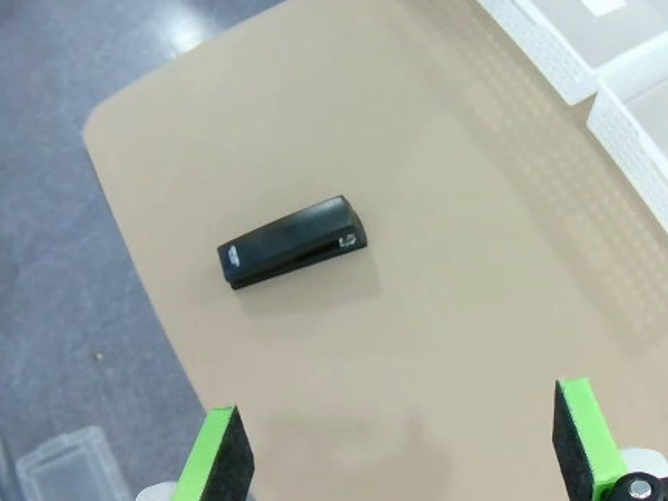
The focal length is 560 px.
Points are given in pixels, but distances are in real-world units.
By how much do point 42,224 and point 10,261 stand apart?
0.511 feet

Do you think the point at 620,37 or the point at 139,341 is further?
the point at 139,341

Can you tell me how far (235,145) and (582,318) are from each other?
34.6cm

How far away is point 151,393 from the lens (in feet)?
4.455

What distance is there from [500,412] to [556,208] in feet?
0.604

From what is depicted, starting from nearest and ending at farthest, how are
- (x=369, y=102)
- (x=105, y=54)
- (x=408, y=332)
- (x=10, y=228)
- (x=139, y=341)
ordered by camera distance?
(x=408, y=332) < (x=369, y=102) < (x=139, y=341) < (x=10, y=228) < (x=105, y=54)

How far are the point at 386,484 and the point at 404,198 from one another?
24.1 cm

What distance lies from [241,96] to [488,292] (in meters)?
0.296

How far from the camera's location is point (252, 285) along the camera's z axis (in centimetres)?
46.9

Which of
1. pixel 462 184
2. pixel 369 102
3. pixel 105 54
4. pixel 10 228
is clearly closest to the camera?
pixel 462 184

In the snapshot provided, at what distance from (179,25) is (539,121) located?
1.554 meters

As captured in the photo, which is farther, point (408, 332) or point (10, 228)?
point (10, 228)

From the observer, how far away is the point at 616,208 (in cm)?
46.2

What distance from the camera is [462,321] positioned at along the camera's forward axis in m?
0.446

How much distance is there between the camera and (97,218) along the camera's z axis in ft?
5.007

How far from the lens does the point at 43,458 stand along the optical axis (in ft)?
4.341

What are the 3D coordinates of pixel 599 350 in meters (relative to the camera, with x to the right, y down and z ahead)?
(0.221, 0.084, 0.427)

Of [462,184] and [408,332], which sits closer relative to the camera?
[408,332]

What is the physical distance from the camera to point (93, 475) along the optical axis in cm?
130.3

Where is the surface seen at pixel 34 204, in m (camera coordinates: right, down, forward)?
(-0.930, -0.142, 1.565)

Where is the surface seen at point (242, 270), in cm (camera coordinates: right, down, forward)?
(-7.2, 1.6, 43.7)

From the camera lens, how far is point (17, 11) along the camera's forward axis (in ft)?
6.052

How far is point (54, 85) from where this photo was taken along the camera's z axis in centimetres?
170.0
